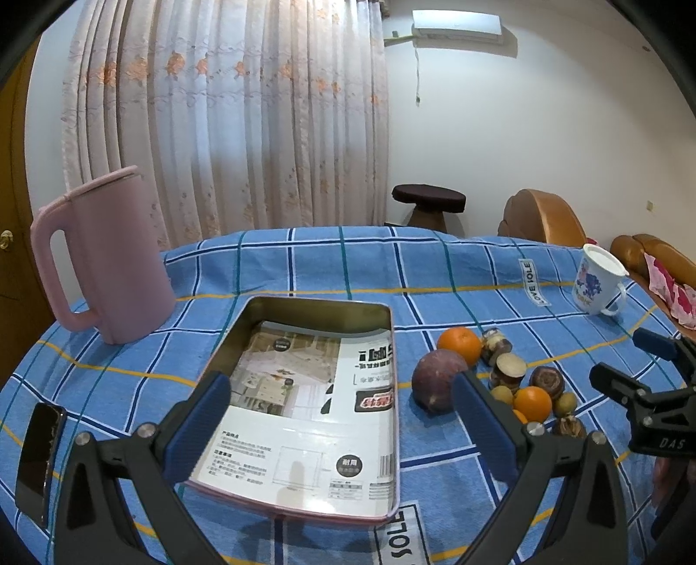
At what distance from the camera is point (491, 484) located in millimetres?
140

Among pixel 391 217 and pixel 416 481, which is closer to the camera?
pixel 416 481

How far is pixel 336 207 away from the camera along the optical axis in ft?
5.896

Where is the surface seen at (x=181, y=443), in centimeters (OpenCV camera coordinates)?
(-4.9, 4.5, 6.2)

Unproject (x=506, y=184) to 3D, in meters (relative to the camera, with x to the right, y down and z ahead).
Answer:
(1.538, -1.041, 1.948)

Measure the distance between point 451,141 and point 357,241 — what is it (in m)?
2.306

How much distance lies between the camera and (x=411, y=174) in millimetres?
2284

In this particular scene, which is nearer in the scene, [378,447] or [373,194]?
[378,447]

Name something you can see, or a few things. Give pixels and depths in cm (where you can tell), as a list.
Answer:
- white lidded mug (598,280)
- dark phone (41,456)
- purple round fruit (437,385): 18.7 cm
- pink jug (105,261)
- pink metal tin (394,391)
- printed paper (305,417): 20.3 cm

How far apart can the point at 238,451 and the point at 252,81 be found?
1.364 metres

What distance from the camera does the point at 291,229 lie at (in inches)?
16.07

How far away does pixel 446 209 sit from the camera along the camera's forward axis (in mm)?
1869

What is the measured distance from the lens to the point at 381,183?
2262 millimetres

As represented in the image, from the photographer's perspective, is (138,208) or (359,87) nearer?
(138,208)

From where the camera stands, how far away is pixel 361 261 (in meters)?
0.375

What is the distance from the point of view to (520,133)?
5.378 feet

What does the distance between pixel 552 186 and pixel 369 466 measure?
2.771m

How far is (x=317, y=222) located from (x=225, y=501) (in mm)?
1651
